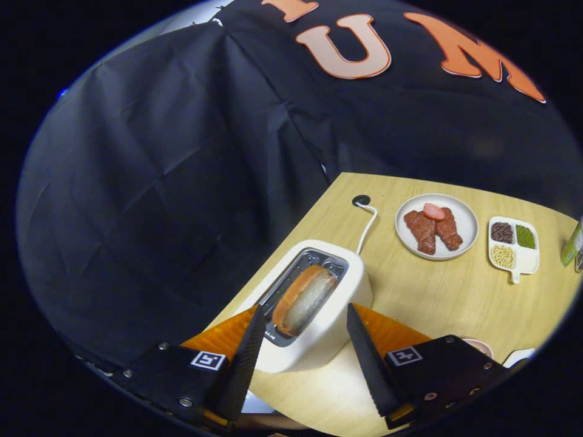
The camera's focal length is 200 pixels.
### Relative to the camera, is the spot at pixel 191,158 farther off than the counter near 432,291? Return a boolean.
True

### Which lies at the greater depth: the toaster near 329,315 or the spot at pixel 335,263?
The spot at pixel 335,263

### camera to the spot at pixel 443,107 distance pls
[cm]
About 38.4 cm

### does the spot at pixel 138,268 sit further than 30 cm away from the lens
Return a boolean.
True

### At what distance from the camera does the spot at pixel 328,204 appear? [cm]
About 65.0 cm

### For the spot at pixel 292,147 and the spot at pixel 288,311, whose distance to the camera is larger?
The spot at pixel 292,147

